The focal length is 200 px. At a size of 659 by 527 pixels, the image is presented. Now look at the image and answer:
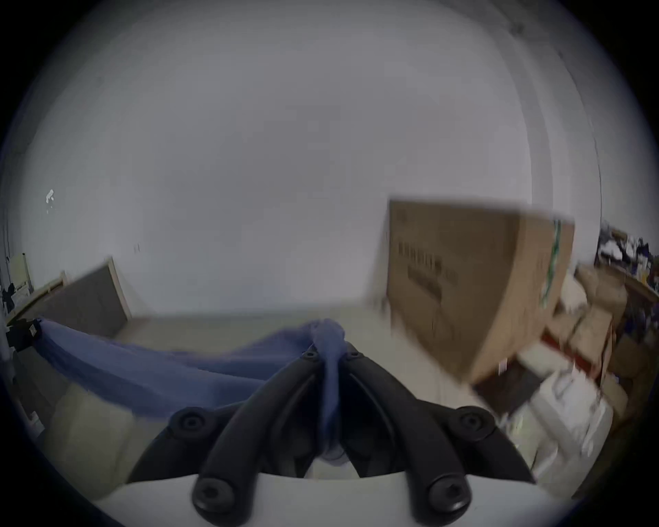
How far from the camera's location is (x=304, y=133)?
26.69 inches

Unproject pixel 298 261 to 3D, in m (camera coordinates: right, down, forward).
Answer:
(-0.136, -0.010, 0.834)

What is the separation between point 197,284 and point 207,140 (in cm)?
65.1

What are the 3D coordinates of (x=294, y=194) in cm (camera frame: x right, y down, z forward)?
(-14.2, -28.0, 74.9)

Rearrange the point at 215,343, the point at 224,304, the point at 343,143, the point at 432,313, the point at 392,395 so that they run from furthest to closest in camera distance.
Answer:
the point at 224,304 → the point at 343,143 → the point at 215,343 → the point at 432,313 → the point at 392,395

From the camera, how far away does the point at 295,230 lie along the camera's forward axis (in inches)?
31.19

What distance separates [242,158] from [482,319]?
955 mm

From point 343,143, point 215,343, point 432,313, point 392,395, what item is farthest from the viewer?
point 343,143

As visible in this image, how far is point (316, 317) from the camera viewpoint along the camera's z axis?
817mm

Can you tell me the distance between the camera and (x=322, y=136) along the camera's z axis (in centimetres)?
69.2

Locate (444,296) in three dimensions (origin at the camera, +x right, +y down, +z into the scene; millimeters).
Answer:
(334, 95, 499)

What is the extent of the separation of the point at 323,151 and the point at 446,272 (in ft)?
2.096

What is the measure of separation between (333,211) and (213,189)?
518mm

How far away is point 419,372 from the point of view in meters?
0.473

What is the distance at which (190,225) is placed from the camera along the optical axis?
2.305 ft

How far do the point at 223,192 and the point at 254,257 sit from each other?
1.011ft

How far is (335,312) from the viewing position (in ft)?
2.775

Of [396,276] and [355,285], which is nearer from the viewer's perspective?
[396,276]

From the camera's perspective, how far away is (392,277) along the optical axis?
85.8 cm

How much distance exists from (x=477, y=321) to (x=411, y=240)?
1.269ft

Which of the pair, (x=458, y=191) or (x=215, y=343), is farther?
(x=458, y=191)

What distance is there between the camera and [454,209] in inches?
16.86

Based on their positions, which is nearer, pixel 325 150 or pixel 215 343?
pixel 215 343
